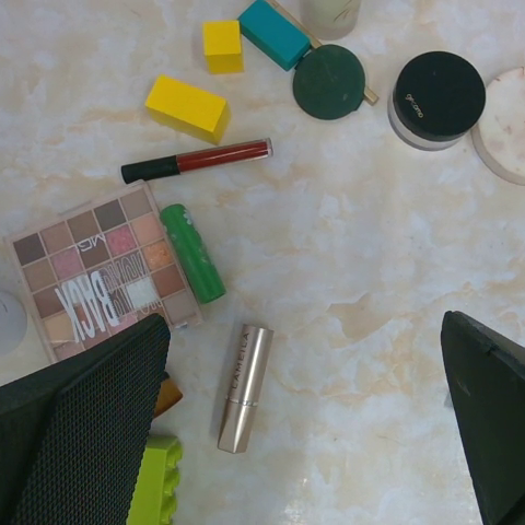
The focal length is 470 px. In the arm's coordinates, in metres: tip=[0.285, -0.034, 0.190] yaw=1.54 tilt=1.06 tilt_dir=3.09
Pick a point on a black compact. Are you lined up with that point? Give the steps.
Black compact: at (440, 92)
Going straight down, the gripper lands at: (293, 339)
Gap right in the image: about 0.097 m
Gap up in the image: about 0.164 m
Image right, in the arm's axes = (cos(yaw), sin(yaw)) = (cos(1.54), sin(1.54)) = (0.031, 1.000)
Image up, in the arm's axes = (-sin(yaw), cos(yaw)) = (-1.000, 0.031)
Move = gap right * image right + gap up * image up = 0.097 * (0.031, 1.000) + 0.164 * (-1.000, 0.031) = (-0.161, 0.102) m
Target = tip + move = (0.285, -0.034) + (-0.161, 0.102) = (0.124, 0.068) m
Length of the move = sqrt((-0.161)^2 + 0.102^2) = 0.191 m
Lined up (within 0.02 m)? 0.191 >= 0.02, so no
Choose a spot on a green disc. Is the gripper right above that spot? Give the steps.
Green disc: at (329, 70)
Going straight down, the gripper lands at: (293, 339)
Gap right in the image: about 0.024 m
Gap up in the image: about 0.188 m
Image right, in the arm's axes = (cos(yaw), sin(yaw)) = (cos(1.54), sin(1.54)) = (0.031, 1.000)
Image up, in the arm's axes = (-sin(yaw), cos(yaw)) = (-1.000, 0.031)
Move = gap right * image right + gap up * image up = 0.024 * (0.031, 1.000) + 0.188 * (-1.000, 0.031) = (-0.187, 0.030) m
Target = tip + move = (0.285, -0.034) + (-0.187, 0.030) = (0.098, -0.004) m
Length of the move = sqrt((-0.187)^2 + 0.030^2) = 0.189 m
Lined up (within 0.02 m)? 0.189 >= 0.02, so no
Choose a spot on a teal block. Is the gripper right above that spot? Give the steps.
Teal block: at (268, 30)
Going straight down, the gripper lands at: (293, 339)
Gap right in the image: about -0.020 m
Gap up in the image: about 0.216 m
Image right, in the arm's axes = (cos(yaw), sin(yaw)) = (cos(1.54), sin(1.54)) = (0.031, 1.000)
Image up, in the arm's axes = (-sin(yaw), cos(yaw)) = (-1.000, 0.031)
Move = gap right * image right + gap up * image up = -0.020 * (0.031, 1.000) + 0.216 * (-1.000, 0.031) = (-0.217, -0.013) m
Target = tip + move = (0.285, -0.034) + (-0.217, -0.013) = (0.068, -0.047) m
Length of the move = sqrt((-0.217)^2 + (-0.013)^2) = 0.217 m
Lined up (within 0.02 m)? 0.217 >= 0.02, so no
